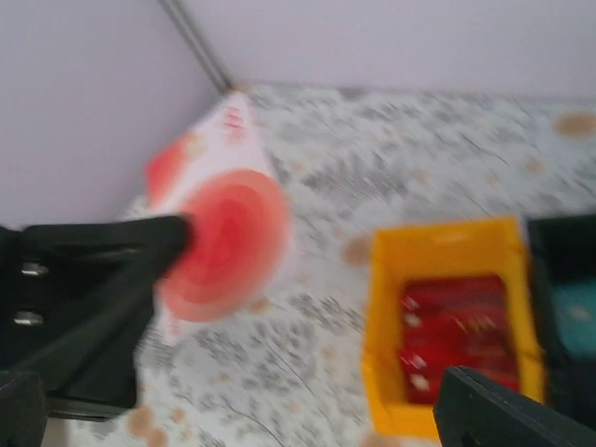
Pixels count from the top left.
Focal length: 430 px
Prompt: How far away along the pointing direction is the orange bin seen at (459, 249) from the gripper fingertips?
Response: Something like 28.2 centimeters.

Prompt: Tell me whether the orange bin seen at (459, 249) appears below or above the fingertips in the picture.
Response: The orange bin seen at (459, 249) appears above the fingertips in the picture.

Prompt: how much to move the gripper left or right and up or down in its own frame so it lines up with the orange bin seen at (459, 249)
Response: It's 19.7 centimeters right and 10.2 centimeters down.

